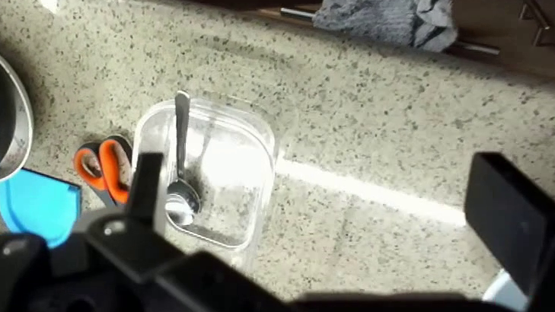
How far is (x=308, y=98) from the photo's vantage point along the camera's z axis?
49.2 centimetres

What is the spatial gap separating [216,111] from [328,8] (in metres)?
0.144

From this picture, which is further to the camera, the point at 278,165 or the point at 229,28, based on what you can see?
the point at 278,165

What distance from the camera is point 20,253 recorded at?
3.98 inches

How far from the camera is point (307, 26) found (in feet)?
1.598

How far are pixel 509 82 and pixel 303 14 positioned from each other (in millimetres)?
196

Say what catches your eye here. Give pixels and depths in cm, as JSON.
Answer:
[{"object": "handle", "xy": [480, 48], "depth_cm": 51.9}]

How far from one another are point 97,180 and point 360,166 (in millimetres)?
262

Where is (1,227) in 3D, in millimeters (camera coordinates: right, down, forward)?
(-350, 92, 682)

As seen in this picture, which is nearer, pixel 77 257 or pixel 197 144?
pixel 77 257

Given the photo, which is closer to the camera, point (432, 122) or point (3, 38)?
point (432, 122)

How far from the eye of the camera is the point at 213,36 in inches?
19.29

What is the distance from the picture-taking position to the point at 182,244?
590 mm

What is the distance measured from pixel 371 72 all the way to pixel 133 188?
1.181 feet

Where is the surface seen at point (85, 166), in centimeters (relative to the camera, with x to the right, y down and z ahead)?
(-20.2, 1.1, 57.1)

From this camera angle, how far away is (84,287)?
0.110m

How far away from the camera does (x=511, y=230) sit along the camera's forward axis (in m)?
0.146

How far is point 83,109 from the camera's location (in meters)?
0.564
